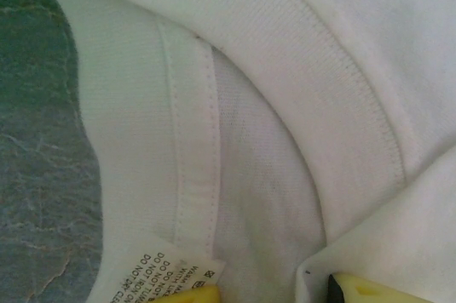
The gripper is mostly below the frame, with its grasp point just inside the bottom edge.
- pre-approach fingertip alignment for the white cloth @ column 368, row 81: right: 23 mm / up: 55 mm
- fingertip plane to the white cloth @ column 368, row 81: 16 mm
